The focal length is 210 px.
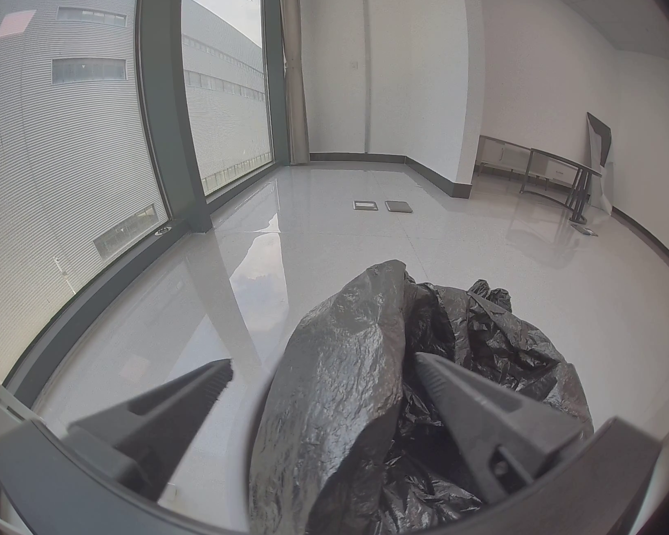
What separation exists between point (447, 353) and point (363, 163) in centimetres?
220.7

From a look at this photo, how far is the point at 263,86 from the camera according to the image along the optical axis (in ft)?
4.733

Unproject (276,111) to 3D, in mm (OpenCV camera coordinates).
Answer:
(-516, -1447, 1616)

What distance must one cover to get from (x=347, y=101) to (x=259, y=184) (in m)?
1.361

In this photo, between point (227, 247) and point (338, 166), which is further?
point (338, 166)

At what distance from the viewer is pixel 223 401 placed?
299mm

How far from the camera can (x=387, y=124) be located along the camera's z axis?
6.221ft

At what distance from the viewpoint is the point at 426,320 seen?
173 millimetres

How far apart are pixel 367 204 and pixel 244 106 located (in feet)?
3.888

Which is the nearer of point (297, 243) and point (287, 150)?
point (297, 243)

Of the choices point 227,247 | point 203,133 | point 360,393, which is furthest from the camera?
point 203,133

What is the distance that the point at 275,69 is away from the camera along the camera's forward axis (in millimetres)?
1380

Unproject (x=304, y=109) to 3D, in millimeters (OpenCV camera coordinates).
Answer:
(-258, -1474, 1654)

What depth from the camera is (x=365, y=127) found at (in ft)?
6.345

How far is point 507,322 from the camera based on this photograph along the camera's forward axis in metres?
0.146

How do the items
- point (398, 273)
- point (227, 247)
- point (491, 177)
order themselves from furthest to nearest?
point (491, 177)
point (227, 247)
point (398, 273)

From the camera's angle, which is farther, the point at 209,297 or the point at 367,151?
the point at 367,151

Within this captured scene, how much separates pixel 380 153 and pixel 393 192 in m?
1.171

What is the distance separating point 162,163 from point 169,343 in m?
0.658

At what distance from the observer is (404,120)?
1848 millimetres

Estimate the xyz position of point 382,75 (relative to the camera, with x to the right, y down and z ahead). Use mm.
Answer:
(513, -1873, 1594)

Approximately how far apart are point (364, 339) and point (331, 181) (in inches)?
56.66

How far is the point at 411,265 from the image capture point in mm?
617
